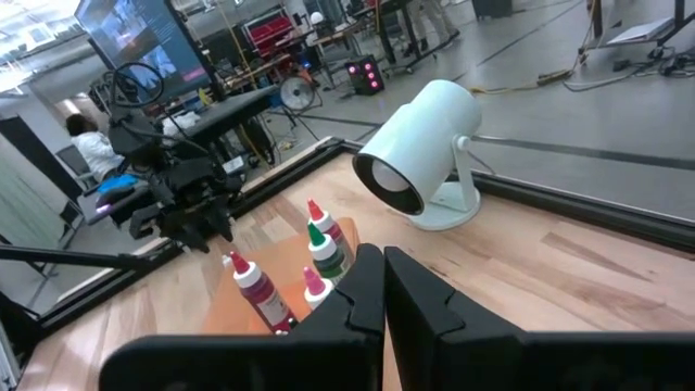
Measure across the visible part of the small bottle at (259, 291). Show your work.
Real size ≈ 3.1 cm
Edges: (248, 300), (271, 282)
Apparent size = sqrt((271 - 248)^2 + (300 - 282)^2) = 29 px
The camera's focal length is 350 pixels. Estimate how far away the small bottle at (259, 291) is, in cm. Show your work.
Distance from the camera = focal length * real size / apparent size = 350 * 3.1 / 29 = 37.4 cm
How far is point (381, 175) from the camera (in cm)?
45.2
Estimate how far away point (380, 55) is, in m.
4.835
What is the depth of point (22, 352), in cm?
63.4
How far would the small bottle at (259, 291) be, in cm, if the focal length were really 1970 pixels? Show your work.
Distance from the camera = focal length * real size / apparent size = 1970 * 3.1 / 29 = 210.6 cm
